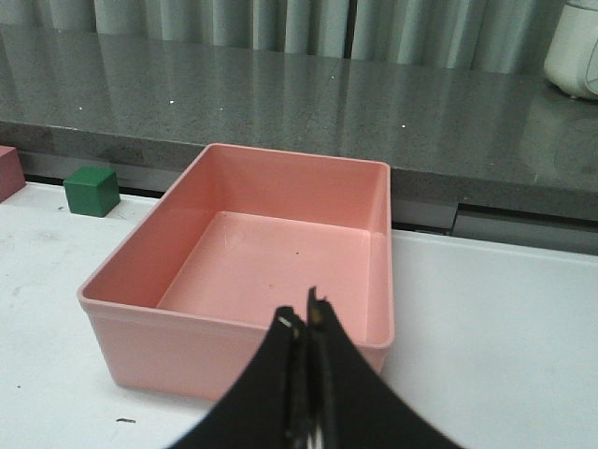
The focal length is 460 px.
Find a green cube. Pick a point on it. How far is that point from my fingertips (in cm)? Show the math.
Where the fingertips would meet: at (307, 340), depth ≈ 11.7 cm
Green cube: at (92, 187), depth ≈ 60.4 cm
Ahead = object depth − fingertip depth = 60.4 − 11.7 = 48.7 cm
Right of the fingertips ≈ -26.9 cm
Down from the fingertips ≈ -6.6 cm
Straight-line distance = √(ahead² + right² + down²) = √(48.7² + (-26.9)² + (-6.6)²) = 56.0 cm
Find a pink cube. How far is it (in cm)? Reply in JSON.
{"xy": [15, 180], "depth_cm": 66.6}
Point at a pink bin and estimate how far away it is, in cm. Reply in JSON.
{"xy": [256, 224], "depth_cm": 62.4}
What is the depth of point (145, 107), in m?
0.742
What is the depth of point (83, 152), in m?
0.659
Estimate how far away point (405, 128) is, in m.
0.730
